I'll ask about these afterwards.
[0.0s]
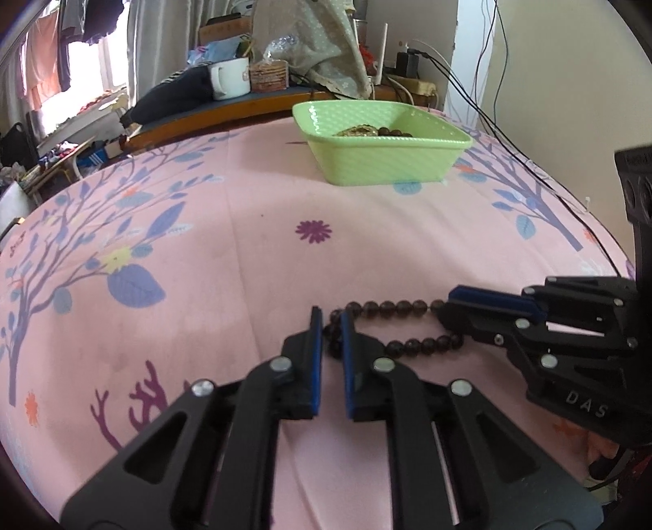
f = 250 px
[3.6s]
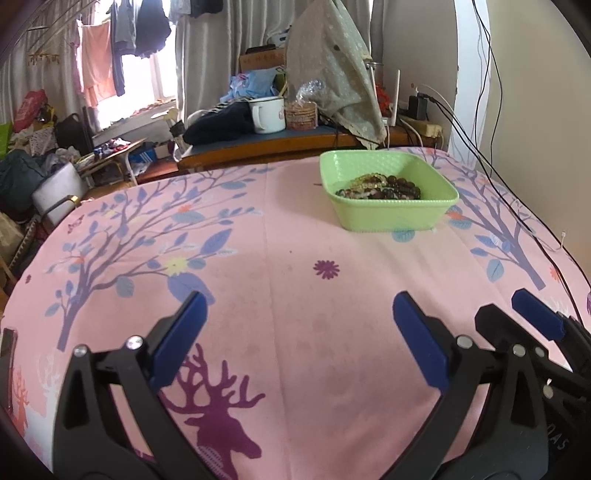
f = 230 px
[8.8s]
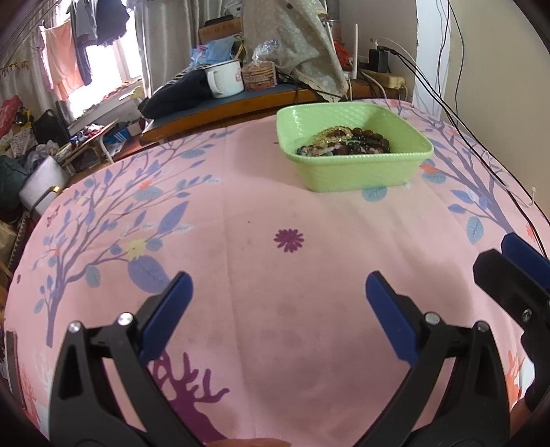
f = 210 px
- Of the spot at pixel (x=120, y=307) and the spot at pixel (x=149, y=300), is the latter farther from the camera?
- no
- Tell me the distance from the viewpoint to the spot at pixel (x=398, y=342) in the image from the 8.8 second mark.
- roughly 0.065 m
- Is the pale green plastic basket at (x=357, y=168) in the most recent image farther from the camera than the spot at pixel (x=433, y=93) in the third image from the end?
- no
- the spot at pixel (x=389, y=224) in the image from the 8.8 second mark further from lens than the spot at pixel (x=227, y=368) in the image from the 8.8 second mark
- yes
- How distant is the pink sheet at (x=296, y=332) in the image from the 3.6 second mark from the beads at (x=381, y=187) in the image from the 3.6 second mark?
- roughly 0.235 m
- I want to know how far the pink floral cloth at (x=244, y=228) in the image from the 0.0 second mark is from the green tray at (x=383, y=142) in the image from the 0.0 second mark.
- roughly 0.128 m
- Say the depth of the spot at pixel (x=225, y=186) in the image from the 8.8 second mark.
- roughly 0.256 m
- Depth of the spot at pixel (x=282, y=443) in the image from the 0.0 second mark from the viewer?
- roughly 0.088 m
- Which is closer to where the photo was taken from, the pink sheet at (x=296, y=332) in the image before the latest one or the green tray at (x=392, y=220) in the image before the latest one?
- the pink sheet
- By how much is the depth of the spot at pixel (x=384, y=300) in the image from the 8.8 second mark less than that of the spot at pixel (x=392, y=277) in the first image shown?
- 0.069 m
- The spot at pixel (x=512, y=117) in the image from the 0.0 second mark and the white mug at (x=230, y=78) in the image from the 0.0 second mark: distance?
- roughly 0.635 m
